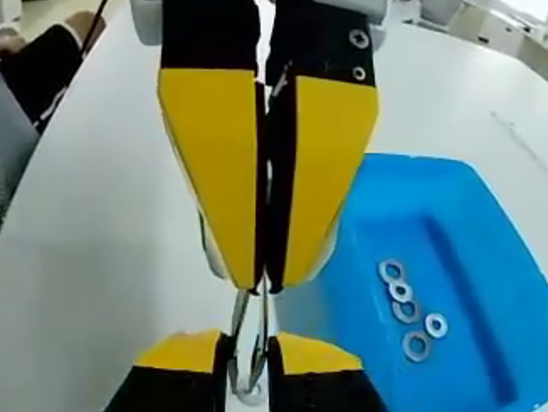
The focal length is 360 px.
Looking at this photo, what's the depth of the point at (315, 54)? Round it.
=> I'd say 8 centimeters.
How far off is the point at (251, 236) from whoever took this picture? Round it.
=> It's about 7 centimeters away.
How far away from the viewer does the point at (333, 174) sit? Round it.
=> Depth: 8 centimeters.
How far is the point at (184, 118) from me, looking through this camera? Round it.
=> 7 centimeters.
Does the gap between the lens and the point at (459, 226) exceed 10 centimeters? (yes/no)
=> Yes.
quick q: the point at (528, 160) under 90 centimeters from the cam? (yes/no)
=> Yes.
